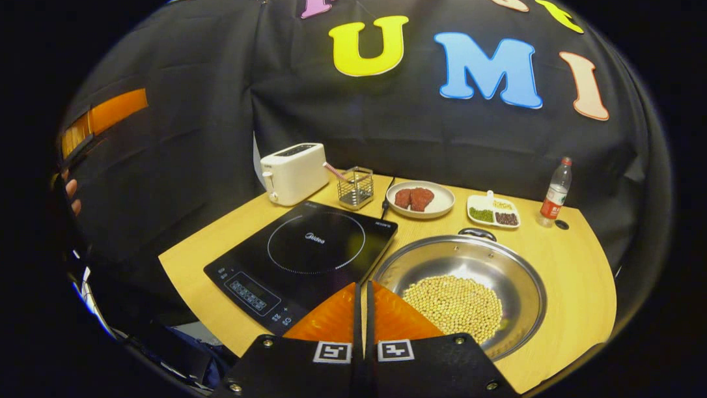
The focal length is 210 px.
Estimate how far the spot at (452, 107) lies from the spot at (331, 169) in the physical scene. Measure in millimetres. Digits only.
474
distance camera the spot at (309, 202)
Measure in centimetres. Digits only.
54.9
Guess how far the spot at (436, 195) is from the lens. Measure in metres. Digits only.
0.653
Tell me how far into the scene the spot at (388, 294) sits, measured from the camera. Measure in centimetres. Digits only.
11.8
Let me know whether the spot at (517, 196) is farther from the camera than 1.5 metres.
No.
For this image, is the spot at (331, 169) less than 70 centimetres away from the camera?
Yes.
